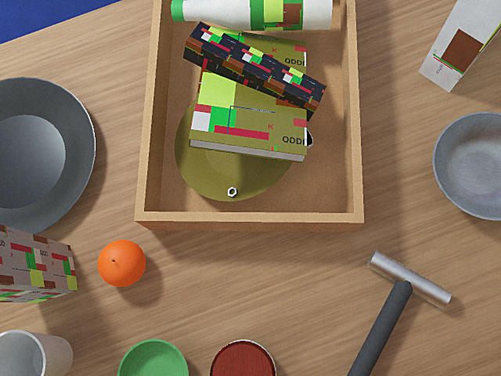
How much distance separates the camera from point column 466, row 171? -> around 66.3 centimeters
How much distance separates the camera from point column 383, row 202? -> around 66.4 centimeters
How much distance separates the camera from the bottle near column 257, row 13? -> around 65.0 centimeters
